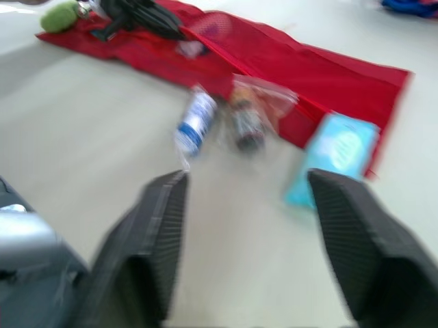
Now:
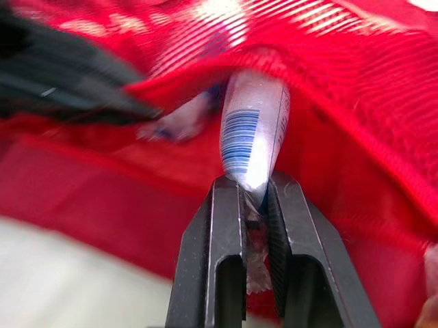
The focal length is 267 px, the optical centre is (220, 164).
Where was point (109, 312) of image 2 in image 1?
[162, 100]
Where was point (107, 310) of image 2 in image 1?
[162, 100]
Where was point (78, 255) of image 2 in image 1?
[153, 86]
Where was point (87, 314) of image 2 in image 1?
[155, 100]
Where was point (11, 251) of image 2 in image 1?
[128, 82]
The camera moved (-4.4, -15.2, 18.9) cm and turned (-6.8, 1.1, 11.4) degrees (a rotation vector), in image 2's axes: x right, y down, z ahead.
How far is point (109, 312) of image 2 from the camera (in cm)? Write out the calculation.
In image 1: (162, 100)
Lens distortion: small
Without the rotation = (162, 100) rotated by (6.8, -1.1, -11.4) degrees = (139, 79)
Shift in y = 79 − 312 = -233 px
Pixels from centre = 79 − 164 = -85 px
Depth = (focal length × move down − pixels from centre × move ahead) ÷ shift = (267 × (-15.2) − (-85) × 18.9) ÷ (-233) = (-4058.4 − (-1606.5)) ÷ (-233) = -2451.9 ÷ (-233) = 10.5 cm
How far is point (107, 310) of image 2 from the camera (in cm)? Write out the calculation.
In image 1: (162, 100)
Lens distortion: small
Without the rotation = (162, 100) rotated by (6.8, -1.1, -11.4) degrees = (139, 79)
Shift in y = 79 − 310 = -231 px
Pixels from centre = 79 − 164 = -85 px
Depth = (focal length × move down − pixels from centre × move ahead) ÷ shift = (267 × (-15.2) − (-85) × 18.9) ÷ (-231) = (-4058.4 − (-1606.5)) ÷ (-231) = -2451.9 ÷ (-231) = 10.6 cm
